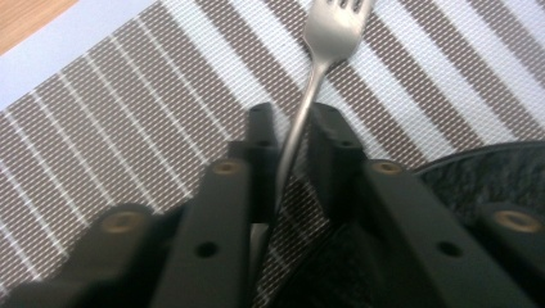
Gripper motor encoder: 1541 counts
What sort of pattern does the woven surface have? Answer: It has brown and whitish stripes of varying widths.
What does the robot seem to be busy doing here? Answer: It seems to be picking up or putting down a metal fork.
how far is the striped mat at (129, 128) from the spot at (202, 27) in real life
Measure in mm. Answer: In the real scene, the spot at (202, 27) and the striped mat at (129, 128) are separated by 51 mm, point to point.
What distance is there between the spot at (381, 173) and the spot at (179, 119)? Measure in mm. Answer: The spot at (179, 119) lies at a distance from the spot at (381, 173) of about 78 mm.
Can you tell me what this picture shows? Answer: Dark gripper jaws are around the handle of a metal fork over a striped brown and white mat, with a bit of wooden surface in the top left corner and a dark, curved-edged object at the lower right.
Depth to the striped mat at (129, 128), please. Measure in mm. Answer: The camera is separated from the striped mat at (129, 128) by 111 mm.
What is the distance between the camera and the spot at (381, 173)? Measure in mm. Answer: The spot at (381, 173) appears at a camera distance of 75 mm.
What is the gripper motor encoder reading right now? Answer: The gripper motor encoder reads 1541 counts.
